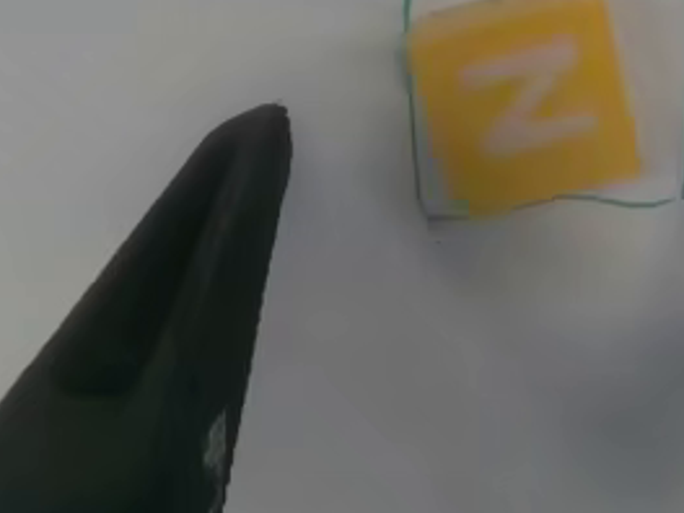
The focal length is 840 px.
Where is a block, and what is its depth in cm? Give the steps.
Pixel: (516, 79)
Opposite edges: (425, 119), (619, 72)
Span in the image = √((619 - 425)² + (119 - 72)²) = 200 px
Actual span ≈ 3.0 cm
Depth = focal length × actual span / span in the image = 840 × 3.0 / 200 = 12.6 cm
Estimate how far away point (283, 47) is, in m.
0.137
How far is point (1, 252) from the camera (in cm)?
15.2
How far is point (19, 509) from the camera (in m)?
0.067
